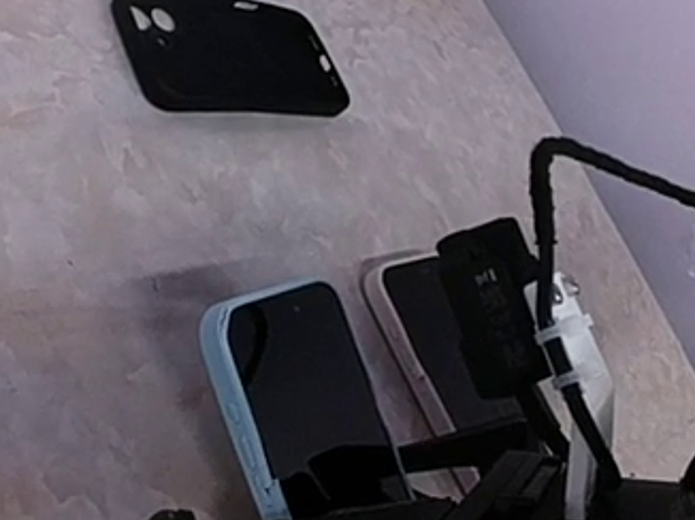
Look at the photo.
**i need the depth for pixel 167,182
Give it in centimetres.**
32.5cm.

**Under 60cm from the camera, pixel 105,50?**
yes

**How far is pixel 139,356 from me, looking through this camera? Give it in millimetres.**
Maybe 272mm.

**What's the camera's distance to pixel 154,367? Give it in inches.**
10.9in or so.

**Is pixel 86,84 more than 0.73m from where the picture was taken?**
no

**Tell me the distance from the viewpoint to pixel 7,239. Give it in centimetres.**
25.4cm from the camera.

